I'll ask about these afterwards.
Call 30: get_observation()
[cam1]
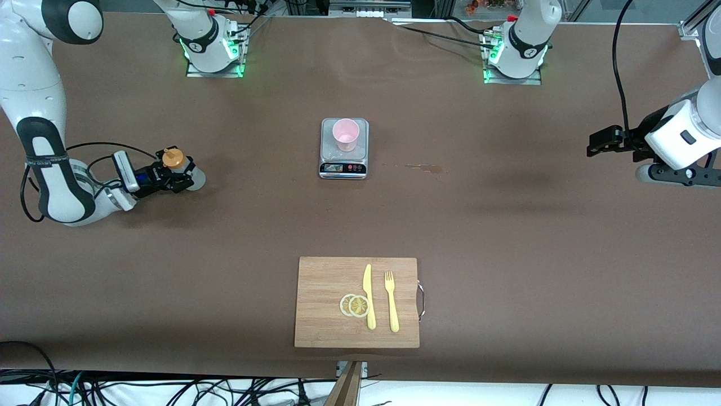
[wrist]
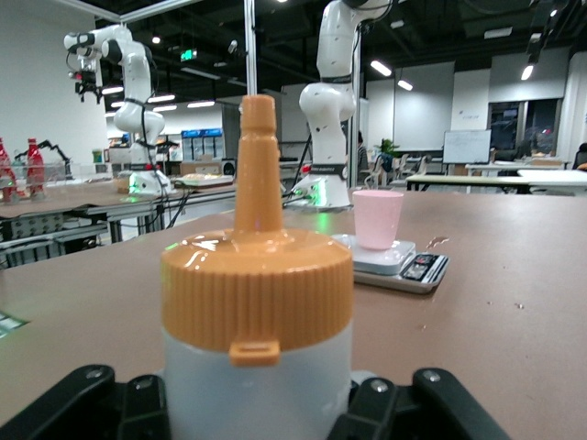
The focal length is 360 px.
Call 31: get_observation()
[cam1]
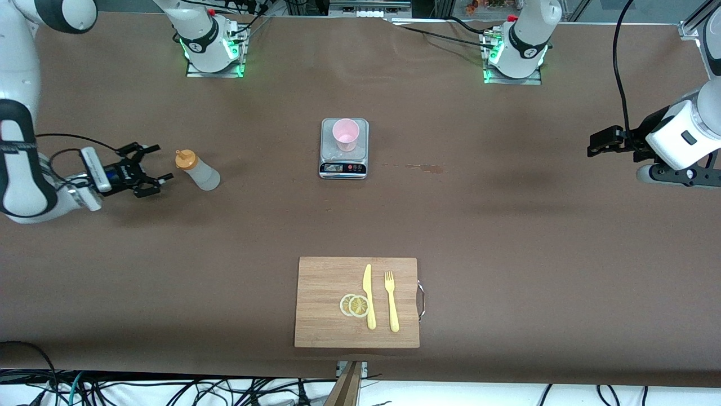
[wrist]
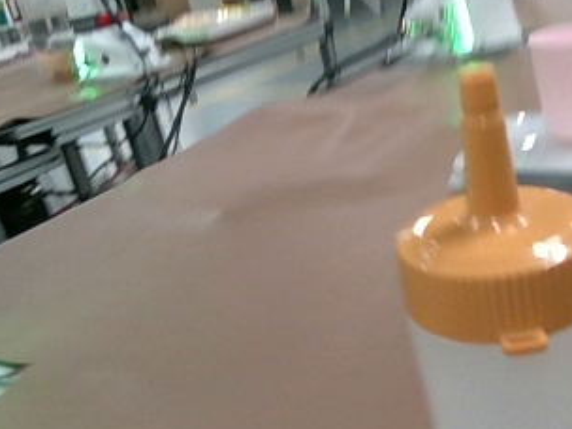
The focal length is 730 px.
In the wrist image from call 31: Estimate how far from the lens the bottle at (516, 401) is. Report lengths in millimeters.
174
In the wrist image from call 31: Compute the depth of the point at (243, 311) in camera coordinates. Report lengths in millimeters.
522
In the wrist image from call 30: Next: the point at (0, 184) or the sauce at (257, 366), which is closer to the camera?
sauce at (257, 366)
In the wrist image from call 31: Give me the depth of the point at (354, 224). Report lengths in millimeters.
615
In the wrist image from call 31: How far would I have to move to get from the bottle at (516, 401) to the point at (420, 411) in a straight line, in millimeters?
203
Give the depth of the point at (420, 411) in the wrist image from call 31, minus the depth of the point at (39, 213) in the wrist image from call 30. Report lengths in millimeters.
-845
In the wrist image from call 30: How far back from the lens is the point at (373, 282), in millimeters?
491
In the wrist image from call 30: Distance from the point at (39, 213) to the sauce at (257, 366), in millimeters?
1437
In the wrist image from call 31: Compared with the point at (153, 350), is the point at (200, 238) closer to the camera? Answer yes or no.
No.
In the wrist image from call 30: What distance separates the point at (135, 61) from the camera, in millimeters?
1568
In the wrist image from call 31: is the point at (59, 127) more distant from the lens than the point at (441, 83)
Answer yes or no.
Yes.
